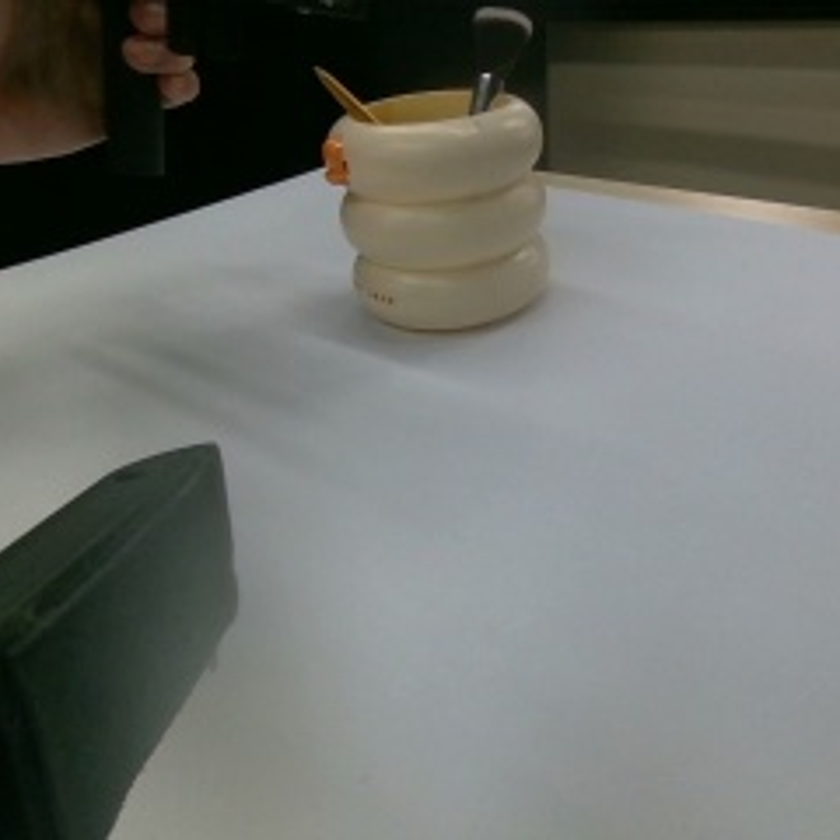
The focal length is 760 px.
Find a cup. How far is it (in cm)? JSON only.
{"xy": [446, 197], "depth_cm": 33.7}
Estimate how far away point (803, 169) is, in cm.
148.9
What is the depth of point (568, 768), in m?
0.175
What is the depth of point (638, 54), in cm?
159.0
